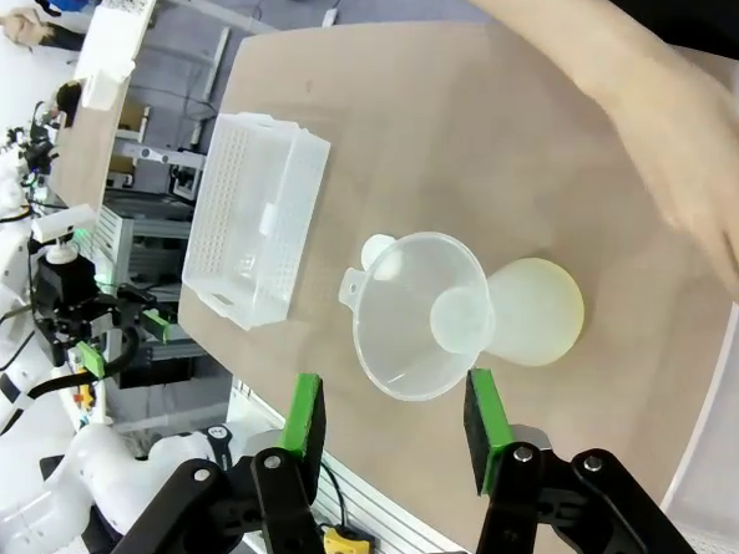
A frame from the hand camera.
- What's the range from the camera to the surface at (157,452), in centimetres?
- About 70.5 centimetres from the camera.
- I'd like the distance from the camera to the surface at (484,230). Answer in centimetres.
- The camera is 46.9 centimetres from the surface at (484,230).
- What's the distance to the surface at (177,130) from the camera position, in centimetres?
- It's about 272.4 centimetres away.
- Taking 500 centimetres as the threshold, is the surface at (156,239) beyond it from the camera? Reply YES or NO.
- NO
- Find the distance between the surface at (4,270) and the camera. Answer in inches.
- Looks like 15.6 inches.
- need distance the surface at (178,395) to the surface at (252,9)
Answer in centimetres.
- Just about 241.5 centimetres.
